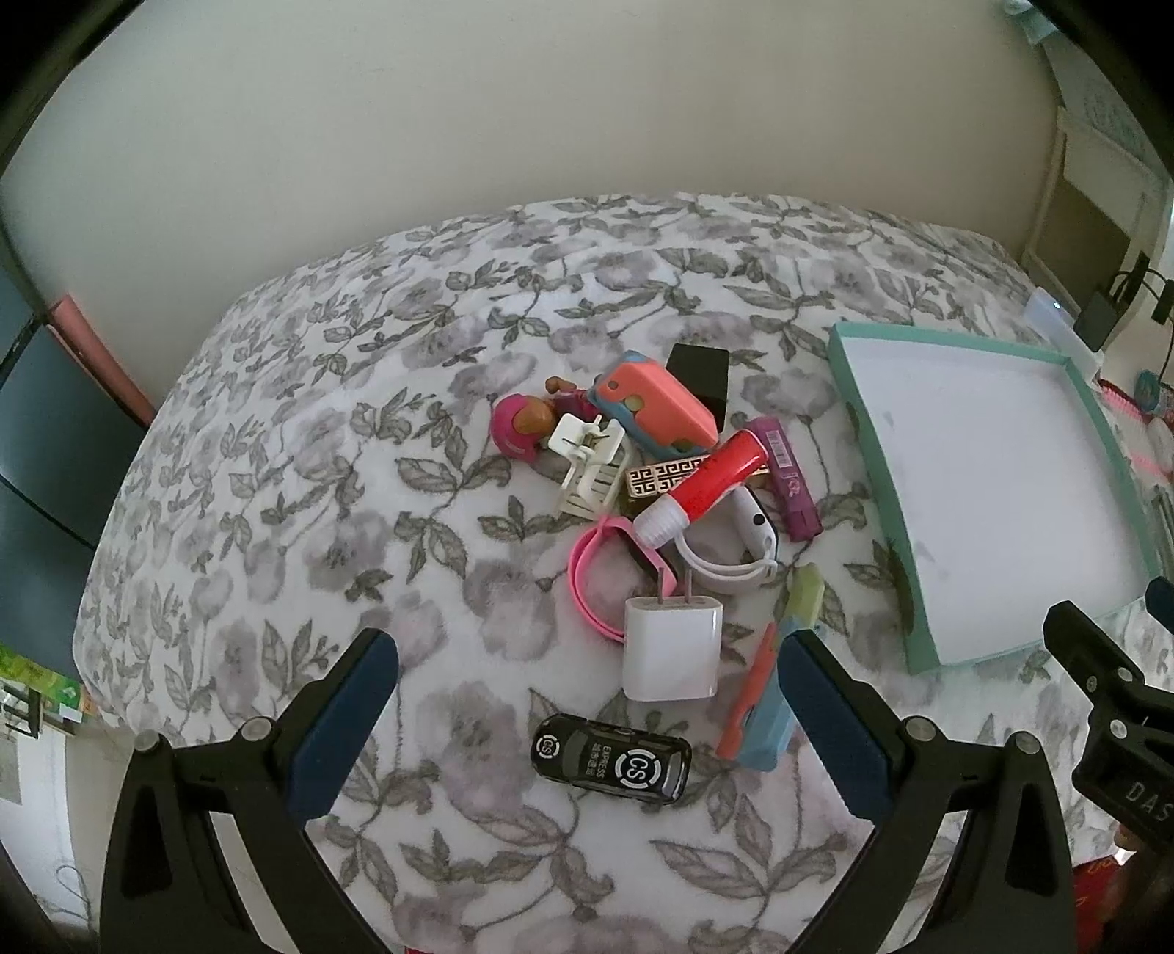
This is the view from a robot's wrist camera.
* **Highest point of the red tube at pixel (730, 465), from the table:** 0.045 m
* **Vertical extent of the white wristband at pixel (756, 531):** 0.032 m
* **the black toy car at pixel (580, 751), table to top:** 0.026 m
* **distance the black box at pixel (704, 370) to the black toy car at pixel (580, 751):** 0.219 m
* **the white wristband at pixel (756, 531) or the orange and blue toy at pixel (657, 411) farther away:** the orange and blue toy
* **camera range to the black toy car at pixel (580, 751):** 0.175 m
